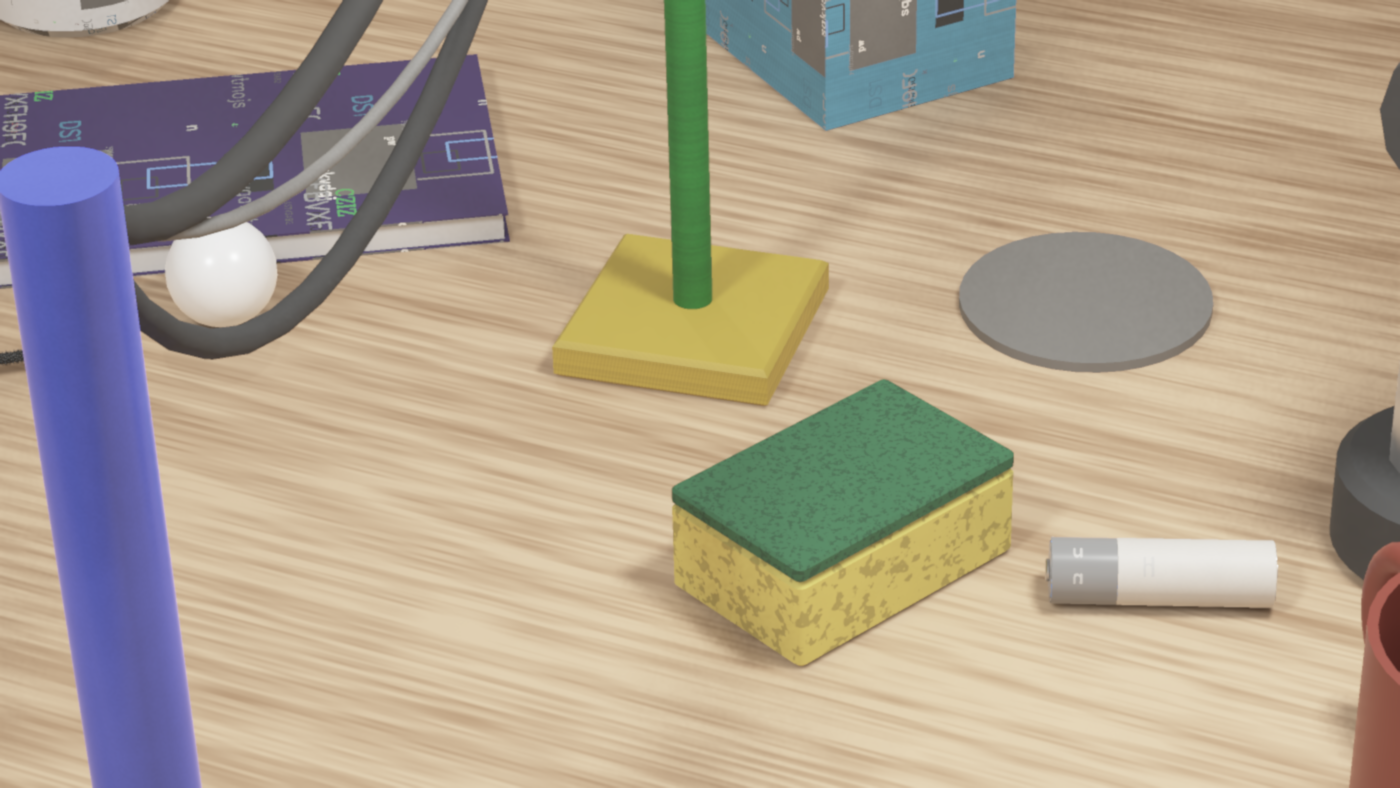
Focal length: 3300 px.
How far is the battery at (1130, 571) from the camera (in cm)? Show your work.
Actual size ~ 7.1 cm
Opposite edges: (1045, 570), (1276, 574)
Size in the image = sqrt((1276 - 1045)**2 + (574 - 570)**2) = 231 px
Depth = focal length * actual size / size in the image = 3300 * 7.1 / 231 = 101.4 cm
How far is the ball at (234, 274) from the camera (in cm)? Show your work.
Actual size ~ 3.8 cm
Opposite edges: (169, 291), (275, 265)
Size in the image = sqrt((275 - 169)**2 + (291 - 265)**2) = 109 px
Depth = focal length * actual size / size in the image = 3300 * 3.8 / 109 = 115.0 cm
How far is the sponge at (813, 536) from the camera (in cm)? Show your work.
Actual size ~ 10.8 cm
Opposite edges: (695, 597), (997, 442)
Size in the image = sqrt((997 - 695)**2 + (597 - 442)**2) = 339 px
Depth = focal length * actual size / size in the image = 3300 * 10.8 / 339 = 105.1 cm
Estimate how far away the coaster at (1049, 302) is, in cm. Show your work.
Actual size ~ 9.1 cm
Opposite edges: (959, 302), (1212, 302)
Size in the image = 1212 - 959 = 253 px
Depth = focal length * actual size / size in the image = 3300 * 9.1 / 253 = 118.7 cm
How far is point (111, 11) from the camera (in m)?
1.380
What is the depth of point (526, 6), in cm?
140.4
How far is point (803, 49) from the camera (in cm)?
130.1
